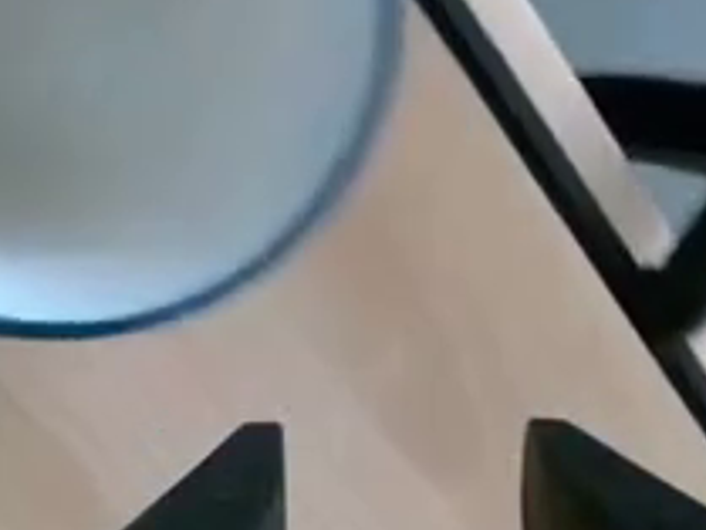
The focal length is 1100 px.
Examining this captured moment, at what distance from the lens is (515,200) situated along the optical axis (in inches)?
11.22

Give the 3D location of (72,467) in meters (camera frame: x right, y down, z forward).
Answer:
(-0.066, 0.047, 0.253)

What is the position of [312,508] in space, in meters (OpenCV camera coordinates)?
(-0.011, 0.062, 0.279)

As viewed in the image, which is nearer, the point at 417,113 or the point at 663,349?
the point at 417,113

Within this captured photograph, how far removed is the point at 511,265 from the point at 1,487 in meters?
0.138

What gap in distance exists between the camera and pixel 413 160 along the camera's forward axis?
0.891ft

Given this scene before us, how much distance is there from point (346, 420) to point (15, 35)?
6.55 inches

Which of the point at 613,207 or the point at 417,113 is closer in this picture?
the point at 417,113

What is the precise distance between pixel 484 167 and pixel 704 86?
0.121 m

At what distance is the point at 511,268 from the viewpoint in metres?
0.288

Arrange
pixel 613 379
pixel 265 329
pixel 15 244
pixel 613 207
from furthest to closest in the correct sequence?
pixel 613 207
pixel 613 379
pixel 265 329
pixel 15 244

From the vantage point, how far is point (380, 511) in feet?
0.942

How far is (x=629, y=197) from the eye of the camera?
1.111 feet

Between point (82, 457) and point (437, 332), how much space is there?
94mm

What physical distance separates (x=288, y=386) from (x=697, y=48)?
1197 millimetres

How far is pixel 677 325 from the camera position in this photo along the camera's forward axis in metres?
0.318

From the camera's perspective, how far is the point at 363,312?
27.4 cm

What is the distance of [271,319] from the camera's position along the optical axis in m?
0.265

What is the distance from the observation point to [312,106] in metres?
0.147

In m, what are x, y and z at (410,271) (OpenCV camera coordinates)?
(0.014, 0.002, 0.277)

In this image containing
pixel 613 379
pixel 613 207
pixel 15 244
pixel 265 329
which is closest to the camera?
pixel 15 244

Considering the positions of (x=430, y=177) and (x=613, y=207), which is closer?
(x=430, y=177)

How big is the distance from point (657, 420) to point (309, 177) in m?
0.200
